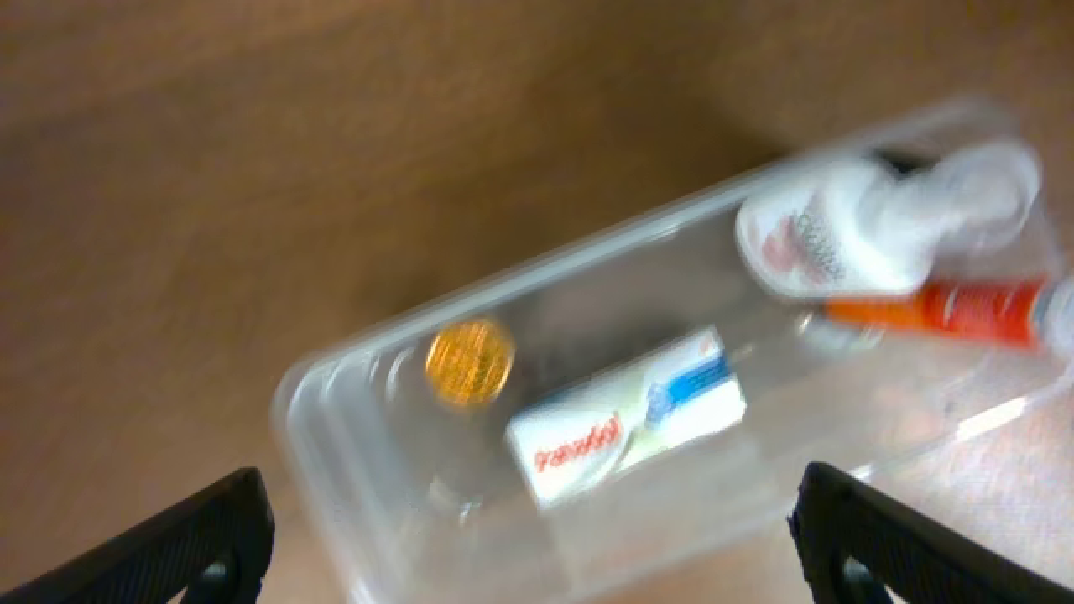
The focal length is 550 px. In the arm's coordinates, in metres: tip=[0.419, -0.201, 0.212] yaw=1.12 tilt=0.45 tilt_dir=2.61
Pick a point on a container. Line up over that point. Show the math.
Container: pixel (438, 534)
Spot straight below the gripper: (520, 356)
Gap right in the image ≈ -0.046 m
Gap up in the image ≈ -0.105 m
Image right, in the arm's axes = (cos(yaw), sin(yaw)) = (cos(1.12), sin(1.12)) = (0.436, 0.900)
Image up, in the arm's axes = (-sin(yaw), cos(yaw)) = (-0.900, 0.436)
Move = gap right × image right + gap up × image up = -0.046 × (0.436, 0.900) + (-0.105) × (-0.900, 0.436) = (0.074, -0.087) m
Target = tip + move = (0.419, -0.201) + (0.074, -0.087) = (0.493, -0.288) m
Length of the move = √(0.074² + (-0.087)²) = 0.114 m
Lined up to begin with (within 0.02 m)? 0.114 ≥ 0.02, so no
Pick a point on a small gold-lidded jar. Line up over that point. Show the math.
Small gold-lidded jar: pixel (472, 351)
Spot straight below the gripper: (520, 356)
Gap right in the image ≈ -0.023 m
Gap up in the image ≈ 0.008 m
Image right, in the arm's axes = (cos(yaw), sin(yaw)) = (cos(1.12), sin(1.12)) = (0.436, 0.900)
Image up, in the arm's axes = (-sin(yaw), cos(yaw)) = (-0.900, 0.436)
Move = gap right × image right + gap up × image up = -0.023 × (0.436, 0.900) + 0.008 × (-0.900, 0.436) = (-0.017, -0.017) m
Target = tip + move = (0.419, -0.201) + (-0.017, -0.017) = (0.402, -0.218) m
Length of the move = √((-0.017)² + (-0.017)²) = 0.024 m
Lined up to begin with (within 0.02 m)? 0.024 ≥ 0.02, so no
